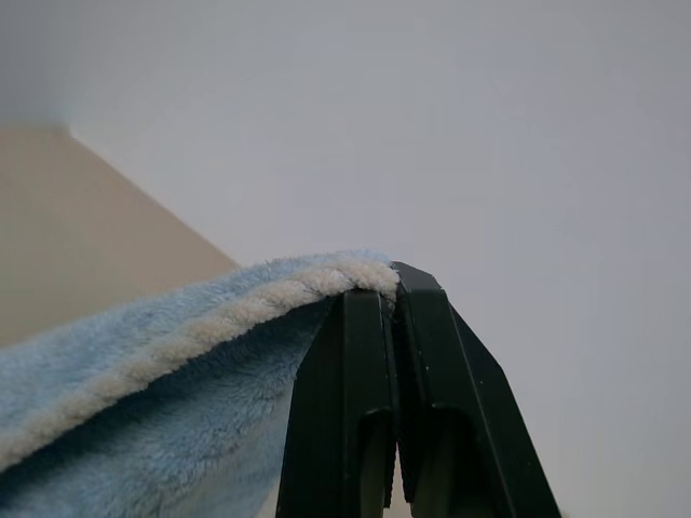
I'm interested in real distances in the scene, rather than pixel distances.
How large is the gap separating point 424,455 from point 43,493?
0.246 ft

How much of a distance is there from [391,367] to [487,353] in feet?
0.056

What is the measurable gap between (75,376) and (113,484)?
2.3 centimetres

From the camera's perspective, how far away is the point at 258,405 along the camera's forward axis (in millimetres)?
89

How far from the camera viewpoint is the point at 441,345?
0.069 meters

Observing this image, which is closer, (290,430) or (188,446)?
(290,430)

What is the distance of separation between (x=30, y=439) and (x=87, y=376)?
0.014 m

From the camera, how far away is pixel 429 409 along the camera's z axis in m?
0.061

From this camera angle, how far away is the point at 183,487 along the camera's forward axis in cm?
8.5

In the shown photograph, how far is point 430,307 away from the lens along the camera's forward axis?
0.249 feet

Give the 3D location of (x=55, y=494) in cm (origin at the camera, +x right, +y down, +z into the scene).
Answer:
(-5.6, 4.6, 8.3)

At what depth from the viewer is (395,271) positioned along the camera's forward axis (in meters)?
0.085

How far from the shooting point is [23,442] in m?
0.075

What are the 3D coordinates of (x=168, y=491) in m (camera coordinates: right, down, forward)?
(-0.034, 0.047, 0.084)

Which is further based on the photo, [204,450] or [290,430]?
[204,450]

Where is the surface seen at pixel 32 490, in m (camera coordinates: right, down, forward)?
(-0.060, 0.045, 0.083)

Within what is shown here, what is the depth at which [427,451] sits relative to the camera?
0.063 metres

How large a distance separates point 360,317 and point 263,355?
2.7 centimetres

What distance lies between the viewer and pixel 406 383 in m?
0.069
